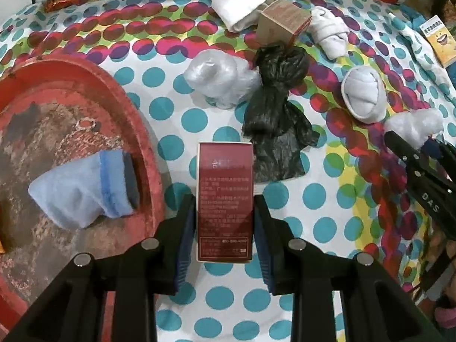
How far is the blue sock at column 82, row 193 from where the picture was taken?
0.141 meters.

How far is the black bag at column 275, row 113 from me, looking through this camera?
0.181 meters.

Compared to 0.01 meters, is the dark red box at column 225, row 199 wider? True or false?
True.

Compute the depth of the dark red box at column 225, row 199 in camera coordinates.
0.108 meters.

